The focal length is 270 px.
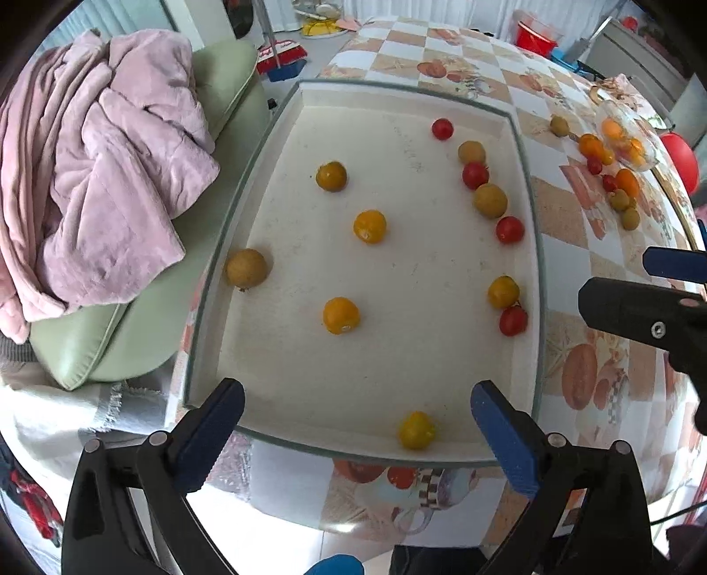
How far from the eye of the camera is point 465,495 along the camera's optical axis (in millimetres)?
144

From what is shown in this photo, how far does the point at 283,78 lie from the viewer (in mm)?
1073

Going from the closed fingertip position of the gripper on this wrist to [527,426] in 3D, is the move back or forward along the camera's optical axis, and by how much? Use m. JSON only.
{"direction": "back", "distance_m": 0.062}

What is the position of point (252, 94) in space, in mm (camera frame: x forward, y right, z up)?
(564, -292, 583)

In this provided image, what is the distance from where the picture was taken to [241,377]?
0.543 feet

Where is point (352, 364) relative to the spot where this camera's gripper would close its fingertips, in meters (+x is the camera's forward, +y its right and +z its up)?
(0.035, -0.002, -0.004)

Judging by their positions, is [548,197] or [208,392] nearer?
[208,392]

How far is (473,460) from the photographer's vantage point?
0.406ft

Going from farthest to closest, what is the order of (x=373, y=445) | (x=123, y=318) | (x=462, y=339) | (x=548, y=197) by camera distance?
1. (x=123, y=318)
2. (x=548, y=197)
3. (x=462, y=339)
4. (x=373, y=445)

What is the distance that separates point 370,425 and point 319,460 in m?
0.04

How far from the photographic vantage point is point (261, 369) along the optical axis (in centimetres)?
16.6

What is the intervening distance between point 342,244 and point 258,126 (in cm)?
71.8

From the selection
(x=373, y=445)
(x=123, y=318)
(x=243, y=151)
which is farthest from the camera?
(x=243, y=151)

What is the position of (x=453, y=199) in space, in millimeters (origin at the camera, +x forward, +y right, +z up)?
(192, 76, 80)

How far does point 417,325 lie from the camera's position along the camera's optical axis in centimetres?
17.0

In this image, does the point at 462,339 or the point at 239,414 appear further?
the point at 462,339

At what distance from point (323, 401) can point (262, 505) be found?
0.318ft

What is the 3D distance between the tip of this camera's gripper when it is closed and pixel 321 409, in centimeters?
4.8

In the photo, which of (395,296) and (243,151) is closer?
(395,296)

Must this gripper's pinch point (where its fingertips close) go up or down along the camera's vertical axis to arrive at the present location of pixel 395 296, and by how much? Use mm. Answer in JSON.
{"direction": "up", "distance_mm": 39}

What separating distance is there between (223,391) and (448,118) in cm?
28.3

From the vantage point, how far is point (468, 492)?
5.67 inches

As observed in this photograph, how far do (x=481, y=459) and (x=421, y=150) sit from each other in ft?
0.77

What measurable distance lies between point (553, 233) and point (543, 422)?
156mm

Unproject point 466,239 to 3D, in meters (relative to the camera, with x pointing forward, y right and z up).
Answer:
(0.184, 0.080, 0.046)

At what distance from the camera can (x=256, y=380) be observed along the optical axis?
16.5 centimetres

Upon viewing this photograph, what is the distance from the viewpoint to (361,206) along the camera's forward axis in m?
0.19
